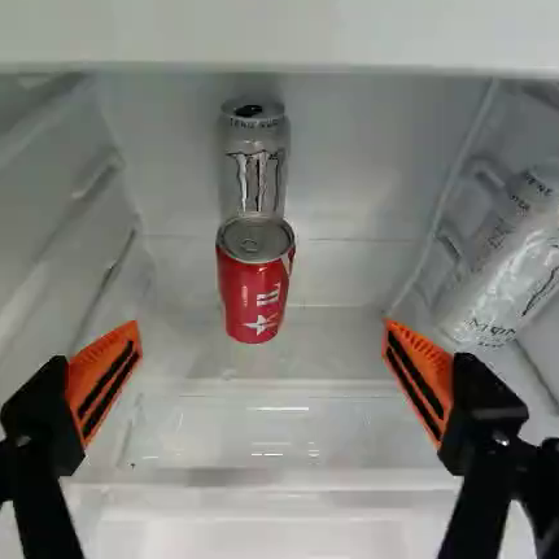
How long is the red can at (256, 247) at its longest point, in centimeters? 10.1 centimeters
